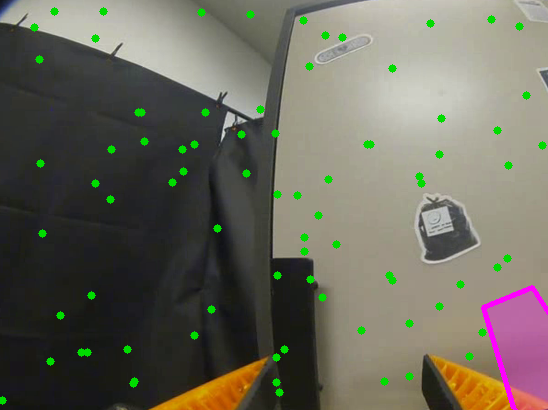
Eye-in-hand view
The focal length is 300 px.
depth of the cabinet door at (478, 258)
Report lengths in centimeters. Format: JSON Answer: {"value_cm": 16}
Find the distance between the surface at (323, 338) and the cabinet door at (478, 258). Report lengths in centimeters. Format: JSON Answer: {"value_cm": 13}
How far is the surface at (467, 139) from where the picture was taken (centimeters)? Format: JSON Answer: {"value_cm": 18}
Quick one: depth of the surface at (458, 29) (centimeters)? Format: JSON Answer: {"value_cm": 20}
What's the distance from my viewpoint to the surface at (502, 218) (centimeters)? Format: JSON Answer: {"value_cm": 15}
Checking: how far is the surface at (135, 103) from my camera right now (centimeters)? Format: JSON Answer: {"value_cm": 130}
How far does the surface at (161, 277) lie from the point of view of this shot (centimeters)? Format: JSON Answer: {"value_cm": 112}
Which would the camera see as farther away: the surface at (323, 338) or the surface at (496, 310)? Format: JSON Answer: {"value": "surface at (323, 338)"}
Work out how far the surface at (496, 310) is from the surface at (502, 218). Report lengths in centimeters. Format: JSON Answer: {"value_cm": 7}
